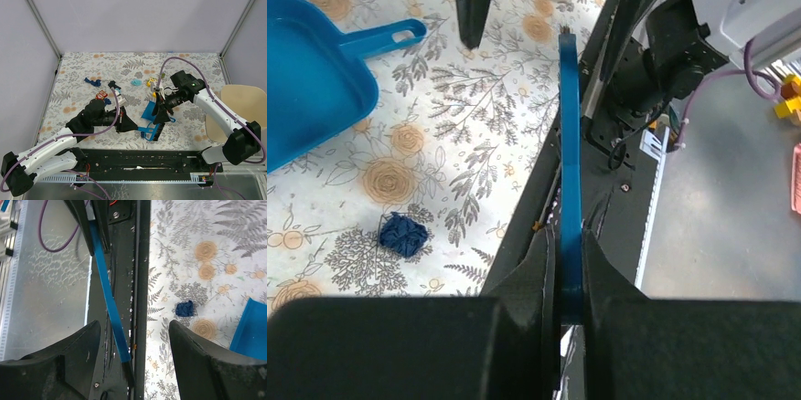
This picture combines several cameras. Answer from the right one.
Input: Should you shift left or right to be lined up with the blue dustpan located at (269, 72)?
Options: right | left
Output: left
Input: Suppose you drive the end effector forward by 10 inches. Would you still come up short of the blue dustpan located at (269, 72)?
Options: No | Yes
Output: No
